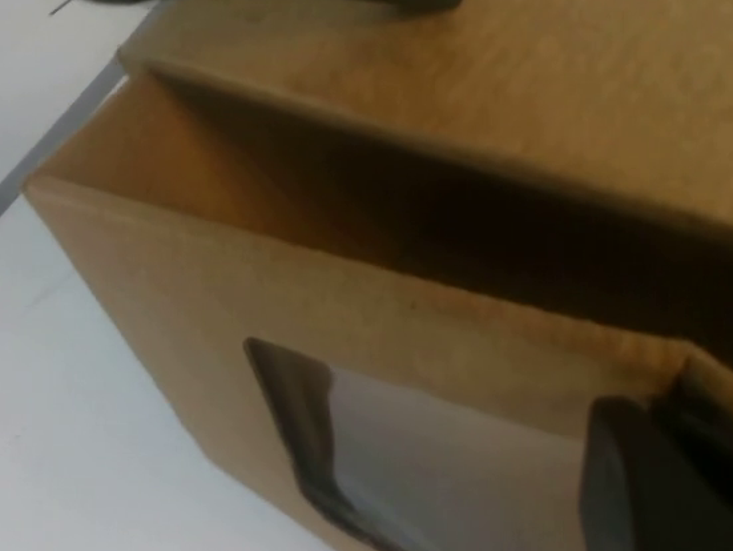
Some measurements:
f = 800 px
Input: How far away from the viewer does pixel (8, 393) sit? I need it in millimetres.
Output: around 474 mm
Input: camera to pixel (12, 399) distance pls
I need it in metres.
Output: around 0.470 m
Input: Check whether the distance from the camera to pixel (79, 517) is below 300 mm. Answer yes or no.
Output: no
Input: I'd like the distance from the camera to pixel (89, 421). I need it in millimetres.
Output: around 448 mm
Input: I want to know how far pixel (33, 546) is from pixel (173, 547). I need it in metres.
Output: around 0.076 m
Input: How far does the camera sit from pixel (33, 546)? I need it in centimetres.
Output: around 40.2 cm
